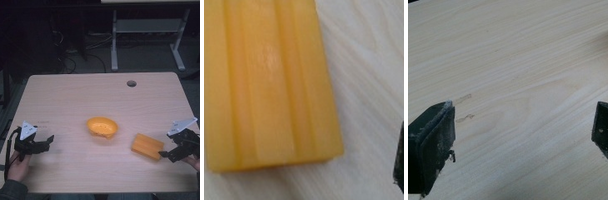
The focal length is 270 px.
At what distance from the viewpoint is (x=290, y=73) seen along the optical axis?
0.495 feet

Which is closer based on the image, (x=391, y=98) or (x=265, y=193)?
(x=265, y=193)

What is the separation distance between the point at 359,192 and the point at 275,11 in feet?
0.394

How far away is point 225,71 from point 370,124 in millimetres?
99

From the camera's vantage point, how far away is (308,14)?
0.543ft

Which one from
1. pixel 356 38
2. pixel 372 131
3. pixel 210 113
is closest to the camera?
pixel 210 113

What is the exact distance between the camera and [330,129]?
0.146 metres

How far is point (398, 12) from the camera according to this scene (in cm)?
21.6

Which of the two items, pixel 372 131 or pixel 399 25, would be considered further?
pixel 399 25

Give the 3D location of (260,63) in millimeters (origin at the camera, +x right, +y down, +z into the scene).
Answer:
(-24, -20, 149)

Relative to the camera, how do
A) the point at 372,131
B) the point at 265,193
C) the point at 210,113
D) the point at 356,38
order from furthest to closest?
the point at 356,38 → the point at 372,131 → the point at 265,193 → the point at 210,113

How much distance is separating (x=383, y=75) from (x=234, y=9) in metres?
0.109

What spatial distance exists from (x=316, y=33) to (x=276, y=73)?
0.036 m

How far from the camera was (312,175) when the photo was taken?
0.541ft

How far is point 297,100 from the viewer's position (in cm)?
14.7

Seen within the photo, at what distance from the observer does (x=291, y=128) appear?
5.57 inches

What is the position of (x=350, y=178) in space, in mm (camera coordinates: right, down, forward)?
(28, 48, 169)

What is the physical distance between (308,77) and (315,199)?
7.2cm

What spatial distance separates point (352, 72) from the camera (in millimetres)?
193

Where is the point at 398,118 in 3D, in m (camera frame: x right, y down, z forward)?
(0.062, 0.013, 0.188)

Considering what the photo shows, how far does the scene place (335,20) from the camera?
204 millimetres

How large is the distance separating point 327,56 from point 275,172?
0.286 ft

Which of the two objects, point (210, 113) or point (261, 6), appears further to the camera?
point (261, 6)
